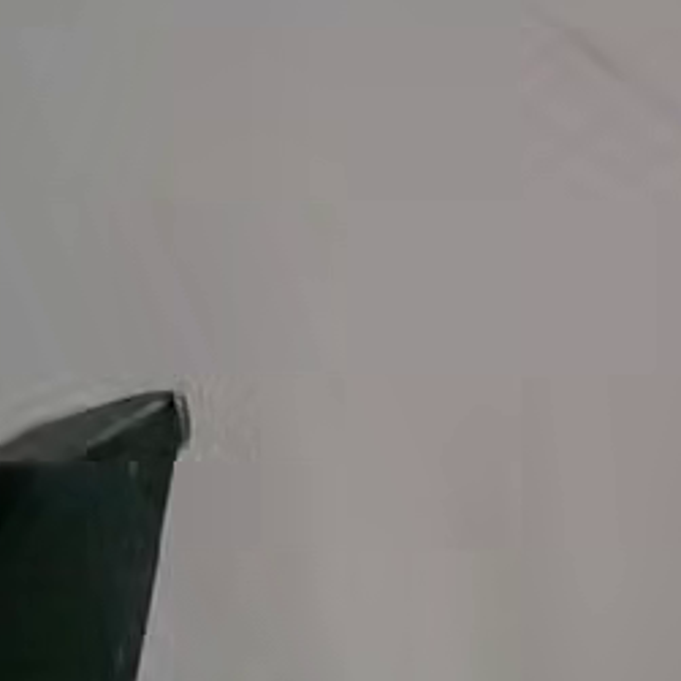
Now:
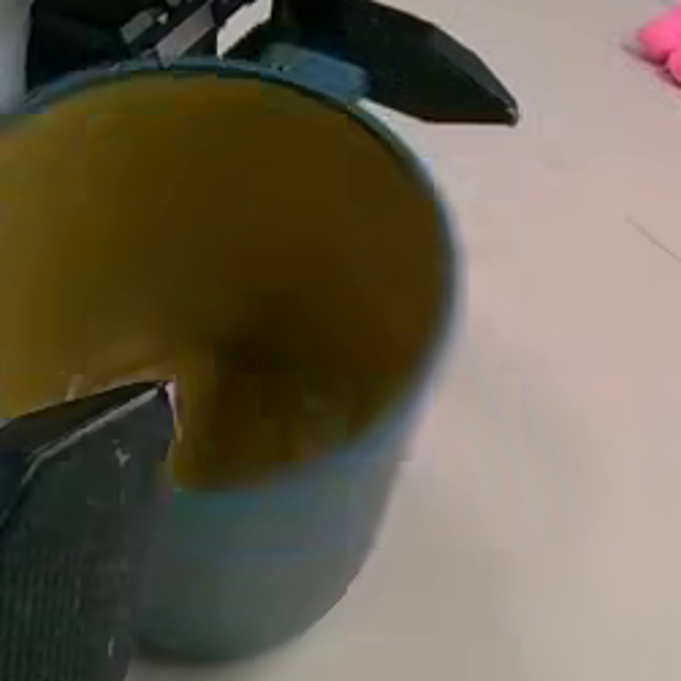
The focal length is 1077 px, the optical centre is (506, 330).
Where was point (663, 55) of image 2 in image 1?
out of view
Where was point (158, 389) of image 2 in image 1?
on the gripper
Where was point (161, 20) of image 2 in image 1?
out of view
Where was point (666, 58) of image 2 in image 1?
out of view
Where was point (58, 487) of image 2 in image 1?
on the gripper
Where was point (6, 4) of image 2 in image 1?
out of view
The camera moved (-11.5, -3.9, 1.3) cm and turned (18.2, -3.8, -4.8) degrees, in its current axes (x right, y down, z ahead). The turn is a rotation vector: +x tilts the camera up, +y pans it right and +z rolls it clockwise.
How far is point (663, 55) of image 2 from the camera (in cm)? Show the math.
Match in image 1: out of view, so can't triangulate
Estimated depth ≈ 71.0 cm
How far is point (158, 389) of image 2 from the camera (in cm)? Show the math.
Match in image 1: it moves with the camera, so can't triangulate
Estimated depth ≈ 10.1 cm
